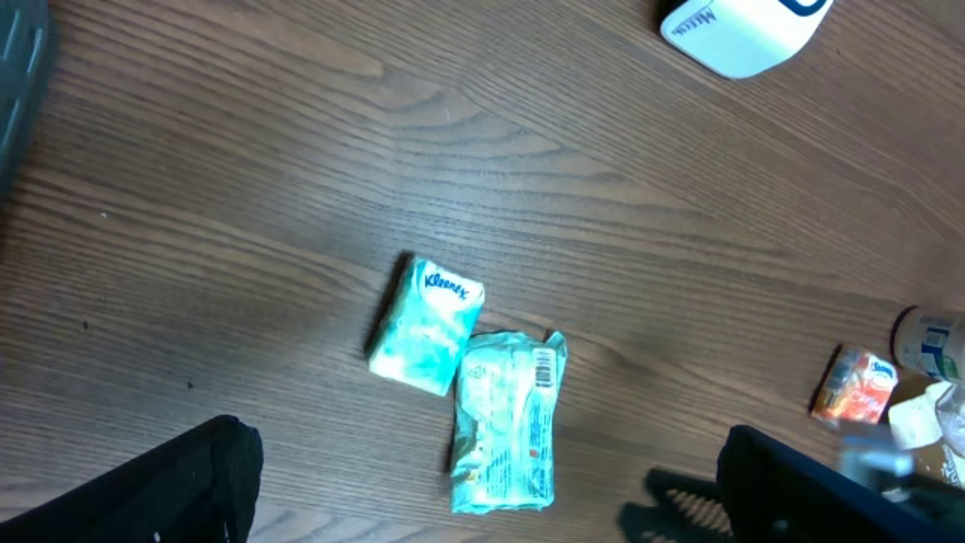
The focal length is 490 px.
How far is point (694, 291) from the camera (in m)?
0.398
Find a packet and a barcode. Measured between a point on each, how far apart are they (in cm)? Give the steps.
Packet: at (510, 368), depth ≈ 32.2 cm
Barcode: at (545, 356), depth ≈ 33.1 cm
Difference across the image ≈ 2.5 cm
Depth difference = 33.1 - 32.2 = 0.9 cm
Distance = √(difference across the image² + depth difference²) = √(2.5² + 0.9²) = 2.7 cm
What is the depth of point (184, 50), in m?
0.266
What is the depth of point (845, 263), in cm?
45.4
